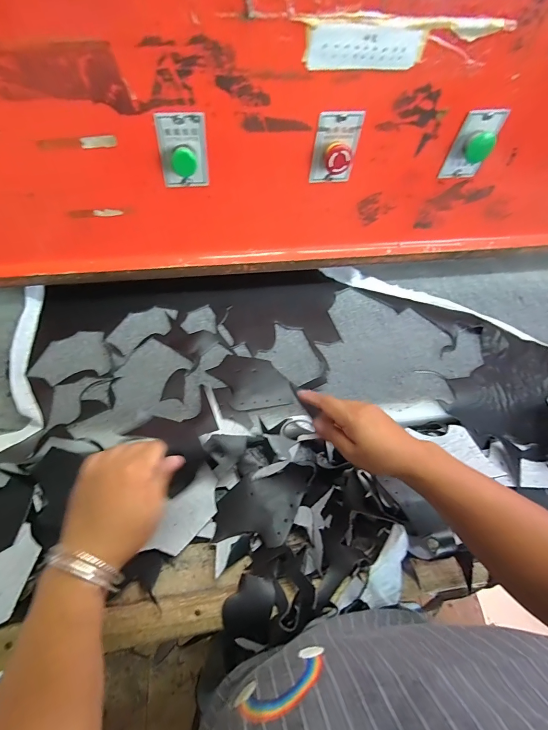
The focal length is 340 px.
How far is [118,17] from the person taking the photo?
0.367m

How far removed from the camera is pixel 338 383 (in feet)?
1.880

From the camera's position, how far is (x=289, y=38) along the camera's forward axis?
1.328ft

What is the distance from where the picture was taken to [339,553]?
0.417 m

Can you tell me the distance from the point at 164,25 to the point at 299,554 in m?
0.596

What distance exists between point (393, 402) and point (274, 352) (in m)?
0.212

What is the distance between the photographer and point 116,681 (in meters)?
0.922

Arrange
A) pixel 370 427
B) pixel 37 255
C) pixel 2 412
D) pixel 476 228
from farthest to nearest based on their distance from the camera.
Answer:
pixel 476 228, pixel 37 255, pixel 2 412, pixel 370 427

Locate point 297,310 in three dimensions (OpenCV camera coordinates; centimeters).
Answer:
(4.2, -9.9, 65.5)

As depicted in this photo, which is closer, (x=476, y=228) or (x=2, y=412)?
(x=2, y=412)

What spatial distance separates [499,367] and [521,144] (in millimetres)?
339

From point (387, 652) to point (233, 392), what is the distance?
1.263 feet

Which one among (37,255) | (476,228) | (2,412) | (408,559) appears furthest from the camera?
(476,228)

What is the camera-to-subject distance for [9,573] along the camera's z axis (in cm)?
37.3

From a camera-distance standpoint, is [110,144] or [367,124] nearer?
[110,144]

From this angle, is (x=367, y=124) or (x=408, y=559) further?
(x=367, y=124)

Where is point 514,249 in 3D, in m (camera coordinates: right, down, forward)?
(0.474, -0.226, 0.728)

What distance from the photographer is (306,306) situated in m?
0.666

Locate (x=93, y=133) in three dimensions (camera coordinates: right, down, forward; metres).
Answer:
(-0.228, -0.289, 0.437)

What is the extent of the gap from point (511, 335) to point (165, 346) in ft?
2.063

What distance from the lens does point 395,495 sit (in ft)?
1.520

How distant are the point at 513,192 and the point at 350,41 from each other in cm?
37.5

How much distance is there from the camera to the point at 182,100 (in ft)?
1.403
